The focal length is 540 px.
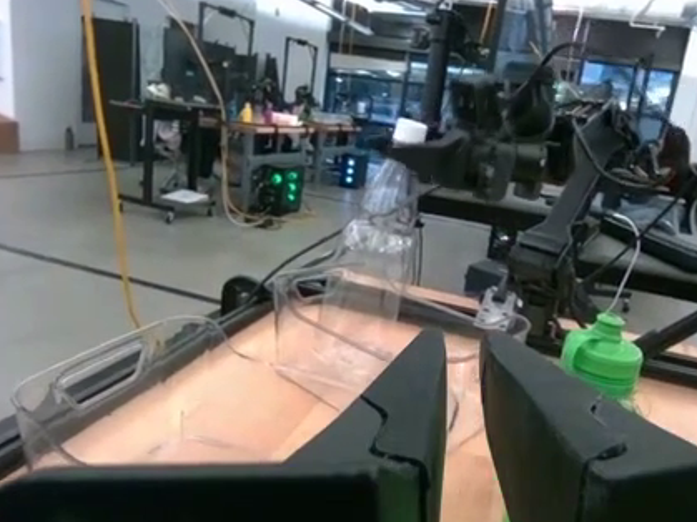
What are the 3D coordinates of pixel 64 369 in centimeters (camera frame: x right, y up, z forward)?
(-18.8, -7.3, 38.3)

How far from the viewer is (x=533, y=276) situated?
2.408 ft

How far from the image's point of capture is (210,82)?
4299mm

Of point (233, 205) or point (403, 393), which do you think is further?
point (233, 205)

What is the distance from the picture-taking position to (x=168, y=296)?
295.1 centimetres

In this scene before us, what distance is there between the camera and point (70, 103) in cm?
586.7

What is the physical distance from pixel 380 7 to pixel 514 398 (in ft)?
18.373

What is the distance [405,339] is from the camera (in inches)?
28.91

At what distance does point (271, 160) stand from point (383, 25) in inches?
72.53

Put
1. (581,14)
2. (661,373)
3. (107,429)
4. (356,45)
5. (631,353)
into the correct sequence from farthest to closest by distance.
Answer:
(356,45) > (581,14) > (661,373) > (107,429) > (631,353)

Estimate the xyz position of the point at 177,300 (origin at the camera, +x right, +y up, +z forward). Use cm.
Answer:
(-87.6, -20.1, 291.7)

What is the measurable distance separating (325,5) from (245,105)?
1477 mm

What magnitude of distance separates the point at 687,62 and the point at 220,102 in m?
3.993

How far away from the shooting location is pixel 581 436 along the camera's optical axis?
0.061 metres

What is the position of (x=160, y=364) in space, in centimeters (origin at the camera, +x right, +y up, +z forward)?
(-18.9, -10.6, 57.6)

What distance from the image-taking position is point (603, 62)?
14.987 ft

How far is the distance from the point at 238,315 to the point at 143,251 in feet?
10.039

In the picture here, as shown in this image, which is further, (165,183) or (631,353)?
(165,183)

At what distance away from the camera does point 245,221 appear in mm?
4563

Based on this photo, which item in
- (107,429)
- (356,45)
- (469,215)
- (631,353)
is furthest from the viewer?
(356,45)

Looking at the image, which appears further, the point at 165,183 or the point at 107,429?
the point at 165,183

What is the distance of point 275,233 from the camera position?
14.268ft
